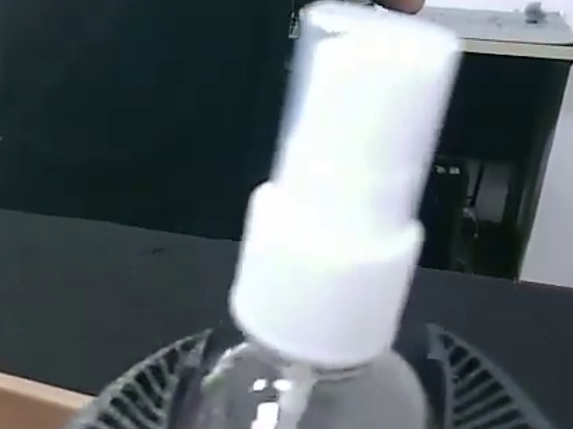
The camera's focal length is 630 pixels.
In this image, which is closer: pixel (237, 67) or pixel (443, 286)? Pixel (443, 286).
Pixel (226, 41): less than 10 in from camera? (yes/no) No.
Between pixel (552, 189) and pixel (112, 117), which is further from where the shot was taken? Pixel (552, 189).
Under 50 in from the camera, pixel (248, 150)? (yes/no) Yes.
Give the depth of pixel (156, 156) relative to the camera. 25.3 in.
Distance of pixel (248, 150) relative to pixel (112, 117)? 5.3 in.
How far is it from pixel (552, 189) over to pixel (443, 286)? 49.8 in.
